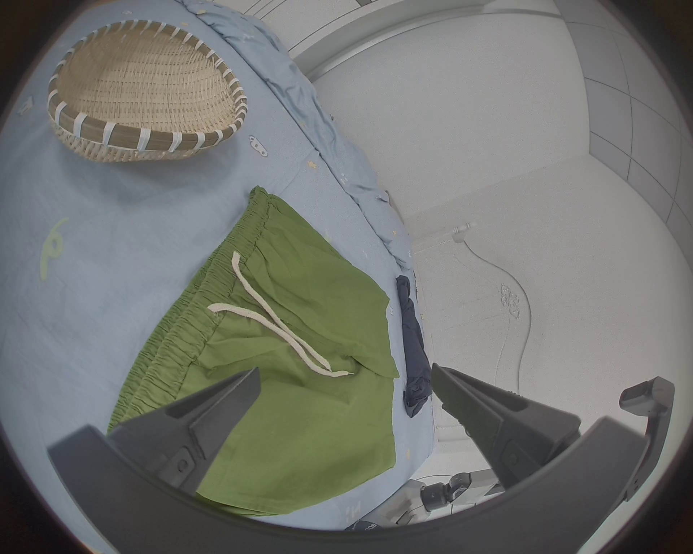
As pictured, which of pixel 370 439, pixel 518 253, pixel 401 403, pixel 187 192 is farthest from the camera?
pixel 518 253

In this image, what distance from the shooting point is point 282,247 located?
0.724 feet

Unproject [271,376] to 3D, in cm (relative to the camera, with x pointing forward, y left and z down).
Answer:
(17.0, 7.7, 10.1)

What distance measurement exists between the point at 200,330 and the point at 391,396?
1.519 ft

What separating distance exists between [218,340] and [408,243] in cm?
106.6

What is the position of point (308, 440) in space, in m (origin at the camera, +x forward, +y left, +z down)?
(0.175, 0.046, 0.192)

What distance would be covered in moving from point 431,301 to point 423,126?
137.5 centimetres

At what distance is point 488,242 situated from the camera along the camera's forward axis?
1.14m

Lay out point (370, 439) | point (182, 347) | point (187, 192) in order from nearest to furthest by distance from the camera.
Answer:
point (182, 347) → point (187, 192) → point (370, 439)

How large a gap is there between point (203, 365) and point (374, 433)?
14.21 inches

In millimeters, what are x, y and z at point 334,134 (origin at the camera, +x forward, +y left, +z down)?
(545, 41, -490)

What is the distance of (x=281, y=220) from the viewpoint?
251 millimetres

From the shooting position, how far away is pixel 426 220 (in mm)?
1690

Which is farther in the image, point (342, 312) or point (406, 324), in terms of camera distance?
point (406, 324)

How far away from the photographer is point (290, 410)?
0.17 meters

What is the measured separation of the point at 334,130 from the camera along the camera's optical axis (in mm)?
537

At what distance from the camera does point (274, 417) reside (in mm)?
151

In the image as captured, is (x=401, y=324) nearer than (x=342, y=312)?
No

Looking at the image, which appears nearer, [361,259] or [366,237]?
[361,259]

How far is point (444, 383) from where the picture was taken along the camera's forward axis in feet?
0.26

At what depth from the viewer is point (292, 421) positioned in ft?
0.54

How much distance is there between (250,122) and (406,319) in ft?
2.55

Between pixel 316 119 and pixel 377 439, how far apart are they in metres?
0.90
